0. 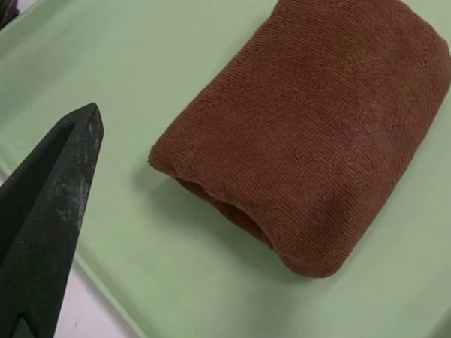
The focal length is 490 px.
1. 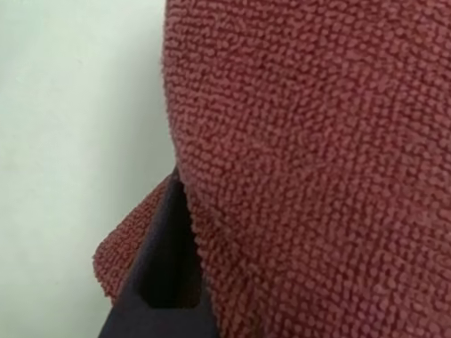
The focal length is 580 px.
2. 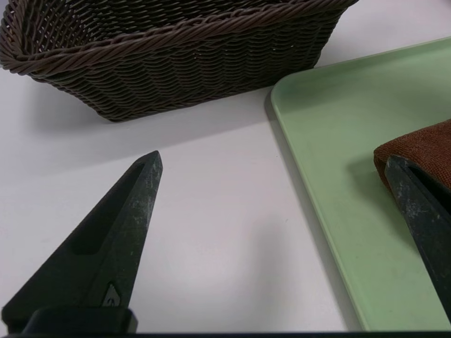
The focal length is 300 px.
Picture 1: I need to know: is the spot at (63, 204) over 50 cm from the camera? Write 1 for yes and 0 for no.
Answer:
0
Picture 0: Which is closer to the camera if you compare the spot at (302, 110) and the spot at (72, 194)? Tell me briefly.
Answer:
the spot at (72, 194)
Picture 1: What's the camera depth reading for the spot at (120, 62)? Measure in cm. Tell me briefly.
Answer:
Depth: 20.6 cm.
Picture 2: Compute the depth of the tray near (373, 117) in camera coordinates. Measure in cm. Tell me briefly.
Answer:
Close to 27.1 cm.
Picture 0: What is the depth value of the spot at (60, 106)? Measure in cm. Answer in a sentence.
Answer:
The spot at (60, 106) sits about 25.9 cm away.
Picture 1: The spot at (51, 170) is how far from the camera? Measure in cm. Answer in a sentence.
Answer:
It's roughly 20.4 cm from the lens.
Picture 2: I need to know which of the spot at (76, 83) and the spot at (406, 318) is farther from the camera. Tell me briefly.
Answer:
The spot at (76, 83), I'd say.
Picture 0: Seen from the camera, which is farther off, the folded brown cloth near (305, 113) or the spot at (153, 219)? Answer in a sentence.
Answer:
My answer is the spot at (153, 219).
